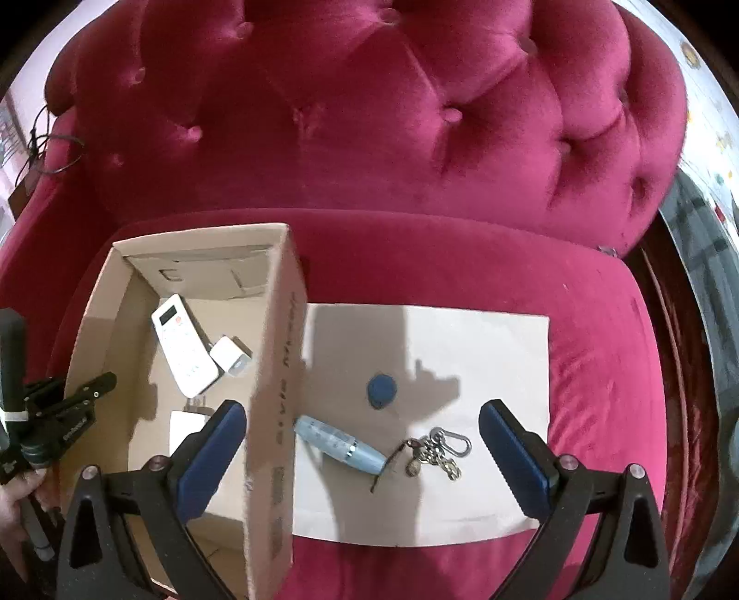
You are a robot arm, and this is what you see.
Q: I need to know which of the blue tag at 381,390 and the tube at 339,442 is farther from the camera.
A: The blue tag
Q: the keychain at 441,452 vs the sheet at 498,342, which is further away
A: The sheet
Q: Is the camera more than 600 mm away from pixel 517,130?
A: Nope
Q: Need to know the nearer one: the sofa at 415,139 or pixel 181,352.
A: Pixel 181,352
